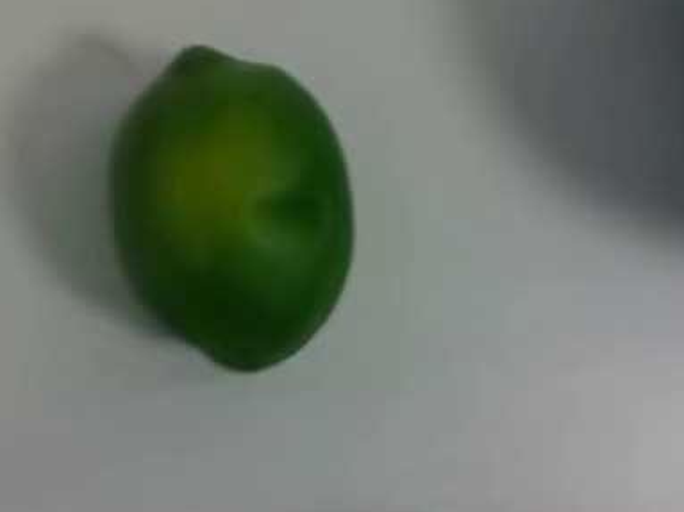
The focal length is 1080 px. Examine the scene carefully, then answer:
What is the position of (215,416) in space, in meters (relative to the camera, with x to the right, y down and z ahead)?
(-0.035, 0.044, 0.296)

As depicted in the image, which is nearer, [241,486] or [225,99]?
[225,99]

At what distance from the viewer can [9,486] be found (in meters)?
0.28

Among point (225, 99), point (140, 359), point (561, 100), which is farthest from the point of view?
point (561, 100)

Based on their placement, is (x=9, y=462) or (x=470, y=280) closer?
(x=9, y=462)

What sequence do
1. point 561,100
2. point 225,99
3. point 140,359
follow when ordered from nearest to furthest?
1. point 225,99
2. point 140,359
3. point 561,100

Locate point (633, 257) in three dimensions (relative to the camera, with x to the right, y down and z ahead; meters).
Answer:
(0.088, 0.001, 0.334)

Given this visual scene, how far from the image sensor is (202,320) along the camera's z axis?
254mm

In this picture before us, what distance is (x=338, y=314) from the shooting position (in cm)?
30.6

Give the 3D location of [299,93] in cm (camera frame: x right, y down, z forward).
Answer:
(-1.0, -3.9, 26.2)

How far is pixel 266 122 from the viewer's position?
9.85 inches

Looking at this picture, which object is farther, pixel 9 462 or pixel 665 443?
pixel 665 443

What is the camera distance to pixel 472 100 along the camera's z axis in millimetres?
320

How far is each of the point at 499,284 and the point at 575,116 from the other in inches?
2.21

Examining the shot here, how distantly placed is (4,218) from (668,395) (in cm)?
20.4

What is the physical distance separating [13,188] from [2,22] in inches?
1.75

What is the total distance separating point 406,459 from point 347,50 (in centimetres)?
11.9

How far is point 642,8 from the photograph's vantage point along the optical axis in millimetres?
337

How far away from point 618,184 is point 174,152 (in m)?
0.15

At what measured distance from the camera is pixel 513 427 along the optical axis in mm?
321

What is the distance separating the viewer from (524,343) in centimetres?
32.3

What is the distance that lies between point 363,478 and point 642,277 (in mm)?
106

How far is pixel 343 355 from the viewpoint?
307 millimetres
